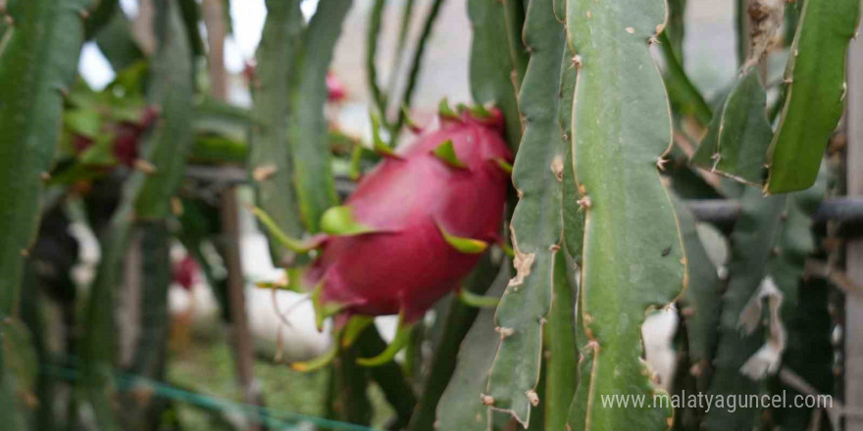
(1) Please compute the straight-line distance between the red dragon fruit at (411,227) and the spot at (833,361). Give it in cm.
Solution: About 22.1 centimetres.
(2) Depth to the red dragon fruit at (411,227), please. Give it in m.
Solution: About 0.431 metres.
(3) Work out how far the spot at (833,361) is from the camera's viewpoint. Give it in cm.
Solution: About 49.2 centimetres.
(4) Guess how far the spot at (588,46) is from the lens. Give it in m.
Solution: About 0.360 metres.
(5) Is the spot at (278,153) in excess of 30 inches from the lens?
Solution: No.
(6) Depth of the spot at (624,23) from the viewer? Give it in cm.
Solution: About 36.3 centimetres.
